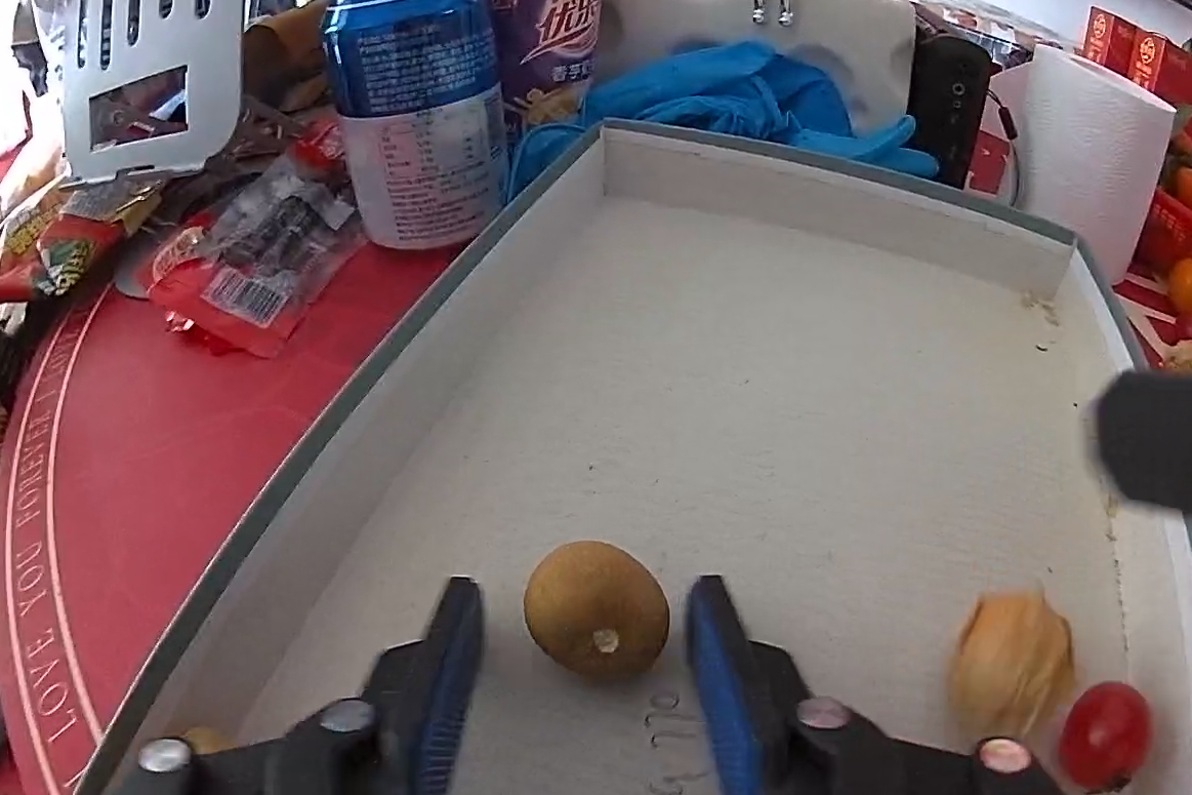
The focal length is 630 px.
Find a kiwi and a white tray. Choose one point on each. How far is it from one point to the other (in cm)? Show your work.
Kiwi: at (596, 609), depth ≈ 10.9 cm
White tray: at (804, 168), depth ≈ 22.3 cm
Gap across the image ≈ 16.0 cm
Depth gap = 22.3 − 10.9 = 11.4 cm
Straight-line distance = √(gap across the image² + depth gap²) = √(16.0² + 11.4²) = 19.6 cm
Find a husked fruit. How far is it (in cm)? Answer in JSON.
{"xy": [1011, 663], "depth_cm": 9.9}
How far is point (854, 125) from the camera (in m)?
0.258
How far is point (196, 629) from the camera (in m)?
0.101
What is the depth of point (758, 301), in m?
0.206
